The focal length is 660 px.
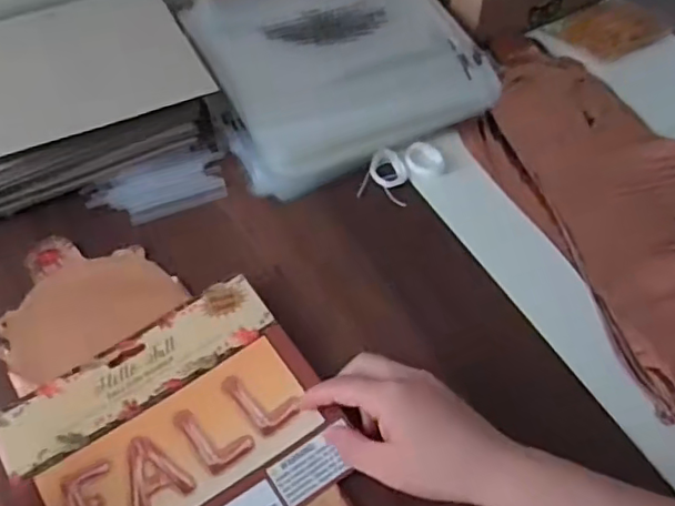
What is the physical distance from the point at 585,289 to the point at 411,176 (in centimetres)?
16.5

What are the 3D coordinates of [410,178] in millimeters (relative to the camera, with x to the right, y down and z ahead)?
(60, -60, 555)

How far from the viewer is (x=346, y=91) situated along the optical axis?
0.578m

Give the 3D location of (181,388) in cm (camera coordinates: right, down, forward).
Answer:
(-10.3, 9.1, 42.4)

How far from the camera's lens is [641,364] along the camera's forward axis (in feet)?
1.476

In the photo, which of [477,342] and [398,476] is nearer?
[398,476]

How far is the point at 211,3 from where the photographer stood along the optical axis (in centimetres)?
62.6

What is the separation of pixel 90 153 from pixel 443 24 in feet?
1.083

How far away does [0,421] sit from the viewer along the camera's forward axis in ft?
1.351

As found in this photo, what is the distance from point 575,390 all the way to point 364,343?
14.5 cm

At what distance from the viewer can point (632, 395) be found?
440 mm

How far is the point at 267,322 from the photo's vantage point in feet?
1.467

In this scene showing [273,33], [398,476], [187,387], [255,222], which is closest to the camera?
[398,476]

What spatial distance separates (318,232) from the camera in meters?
0.522

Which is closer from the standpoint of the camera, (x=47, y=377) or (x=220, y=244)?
(x=47, y=377)

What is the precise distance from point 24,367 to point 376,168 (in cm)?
31.2

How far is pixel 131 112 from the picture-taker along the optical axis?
536 mm

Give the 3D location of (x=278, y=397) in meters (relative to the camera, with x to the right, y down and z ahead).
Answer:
(-0.039, 0.094, 0.417)

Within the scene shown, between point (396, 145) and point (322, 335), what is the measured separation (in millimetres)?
193

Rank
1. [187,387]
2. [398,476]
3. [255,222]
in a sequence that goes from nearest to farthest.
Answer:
[398,476], [187,387], [255,222]

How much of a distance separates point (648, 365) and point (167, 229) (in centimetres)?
36.6

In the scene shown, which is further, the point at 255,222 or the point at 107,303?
the point at 255,222

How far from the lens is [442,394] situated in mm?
375
